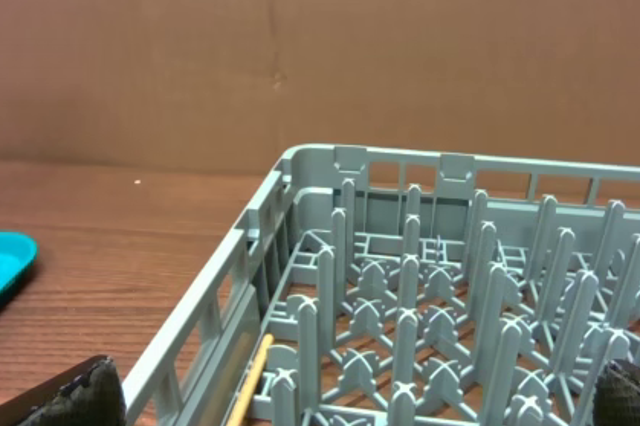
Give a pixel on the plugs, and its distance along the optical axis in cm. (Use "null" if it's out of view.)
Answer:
null
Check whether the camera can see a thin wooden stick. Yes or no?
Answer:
Yes.
